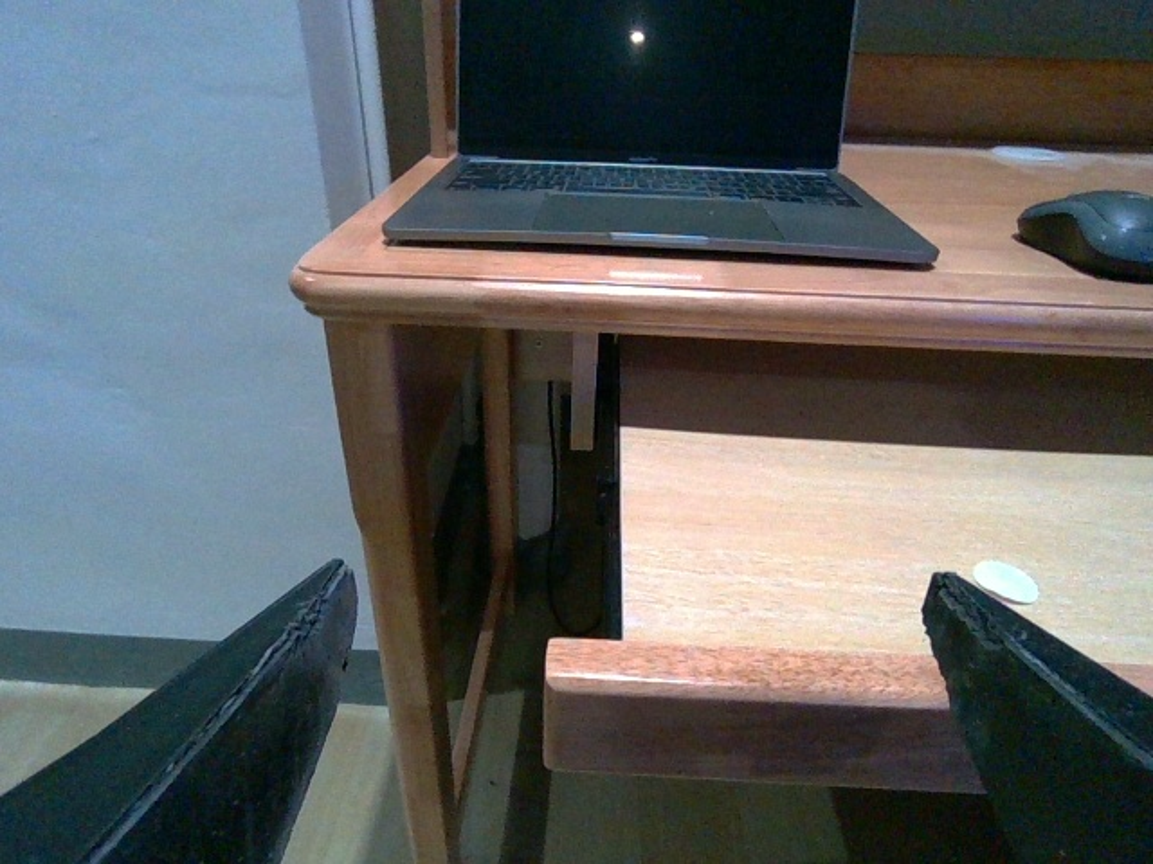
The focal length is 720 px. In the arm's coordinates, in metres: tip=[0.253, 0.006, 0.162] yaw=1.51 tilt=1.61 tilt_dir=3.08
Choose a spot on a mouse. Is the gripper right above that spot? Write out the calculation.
Mouse: pixel (1099, 233)
Spot straight below the gripper: below the picture
Error right in the picture ≈ 0.270 m
Error up in the picture ≈ 0.306 m
Picture right, in the arm's axes = (cos(yaw), sin(yaw)) = (cos(1.51), sin(1.51)) = (0.061, 0.998)
Picture up, in the arm's axes = (-sin(yaw), cos(yaw)) = (-0.998, 0.061)
Move = error right * picture right + error up * picture up = 0.270 * (0.061, 0.998) + 0.306 * (-0.998, 0.061) = (-0.289, 0.288) m
New position = tip + move = (0.253, 0.006) + (-0.289, 0.288) = (-0.036, 0.294) m
Distance to move = sqrt((-0.289)^2 + 0.288^2) = 0.408 m
Lined up (within 0.02 m)? 0.408 >= 0.02, so no
